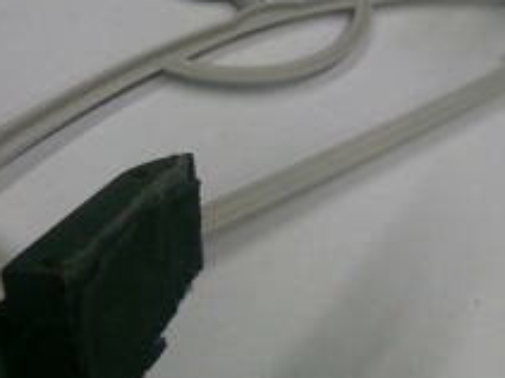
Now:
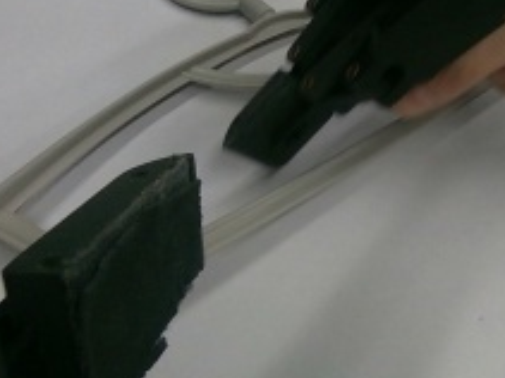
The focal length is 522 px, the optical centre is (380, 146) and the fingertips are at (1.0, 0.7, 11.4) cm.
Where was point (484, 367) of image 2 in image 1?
[483, 357]
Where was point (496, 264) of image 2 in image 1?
[496, 252]
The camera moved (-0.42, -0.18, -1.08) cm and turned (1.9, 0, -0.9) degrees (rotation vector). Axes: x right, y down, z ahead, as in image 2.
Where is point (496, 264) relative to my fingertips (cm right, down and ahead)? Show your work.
Same point in image 1: (496, 252)
Lens distortion: small
With the camera's turn undone = (496, 252) rotated by (-1.9, 0, 0.9) degrees = (495, 272)
Parallax in y = 272 - 264 = 8 px, too small to triangulate
Depth by eye ≈ 22.9 cm
Right of the camera = (x - centre x) * depth / focal length = (496 - 380) * 22.9 / 522 = 5.1 cm
Down from the camera = (y - centre y) * depth / focal length = (264 - 146) * 22.9 / 522 = 5.2 cm
Offset = (right, down, depth) - fingertips = (5.1, 5.2, 22.9) - (1.0, 0.7, 11.4) = (4.1, 4.5, 11.5) cm
Would the fingertips close on that exact spot? no
